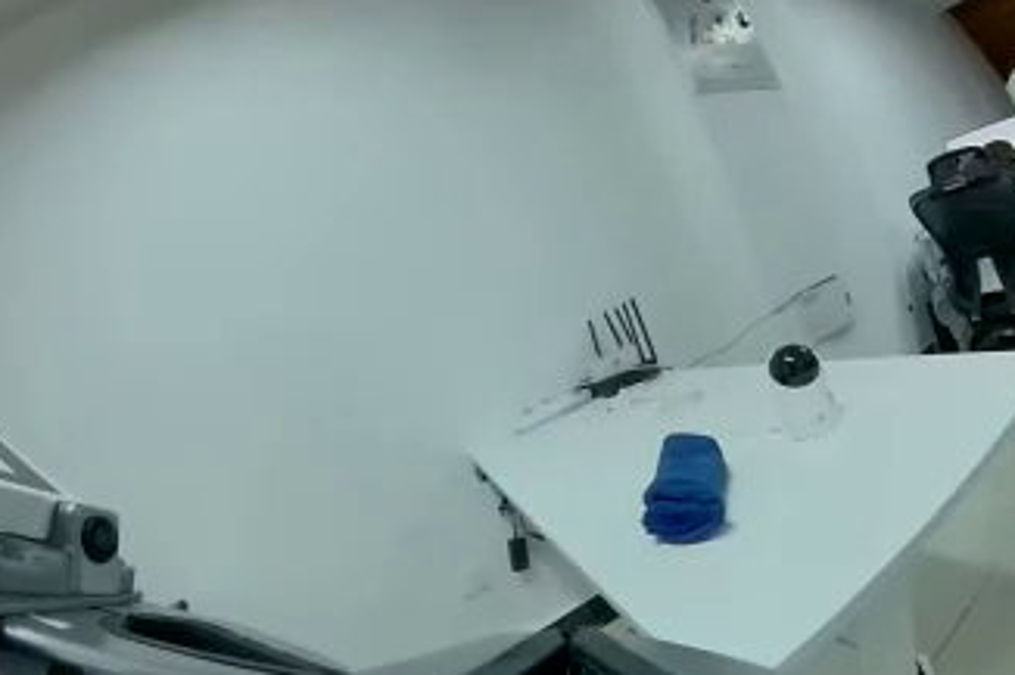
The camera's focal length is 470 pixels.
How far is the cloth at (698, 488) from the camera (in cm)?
46.4
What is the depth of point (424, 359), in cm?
131.7
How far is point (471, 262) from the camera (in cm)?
136.7
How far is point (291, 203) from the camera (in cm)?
116.1
